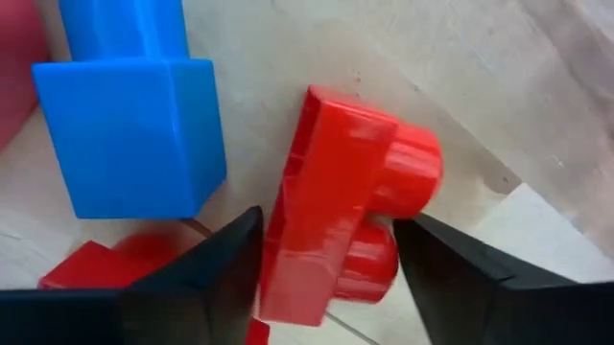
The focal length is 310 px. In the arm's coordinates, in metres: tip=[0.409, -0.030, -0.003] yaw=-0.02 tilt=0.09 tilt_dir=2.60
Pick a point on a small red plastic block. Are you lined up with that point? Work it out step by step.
Small red plastic block: pixel (363, 171)
Where the gripper would land: (335, 224)
Error right in the image ~ 0.005 m
Error up in the image ~ 0.029 m
Image right, in the arm's axes = (cos(yaw), sin(yaw)) = (cos(-0.02), sin(-0.02)) = (1.000, -0.020)
Image up, in the arm's axes = (-sin(yaw), cos(yaw)) = (0.020, 1.000)
Move = error right * image right + error up * image up = 0.005 * (1.000, -0.020) + 0.029 * (0.020, 1.000) = (0.006, 0.029) m
New position = tip + move = (0.409, -0.030) + (0.006, 0.029) = (0.415, -0.001) m
Length of the move = sqrt(0.006**2 + 0.029**2) = 0.030 m
Lined up (within 0.02 m)? 0.030 >= 0.02, so no
